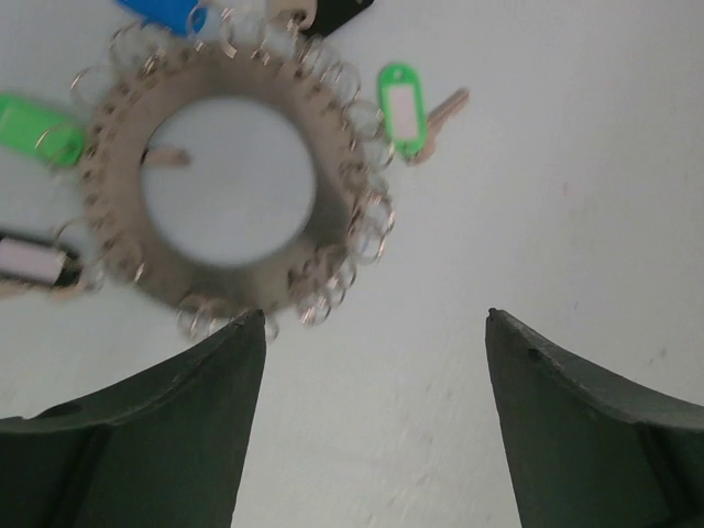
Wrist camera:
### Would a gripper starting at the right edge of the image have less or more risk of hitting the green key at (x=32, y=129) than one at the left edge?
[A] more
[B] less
[B]

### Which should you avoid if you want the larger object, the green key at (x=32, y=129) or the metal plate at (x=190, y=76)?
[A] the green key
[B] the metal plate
[A]

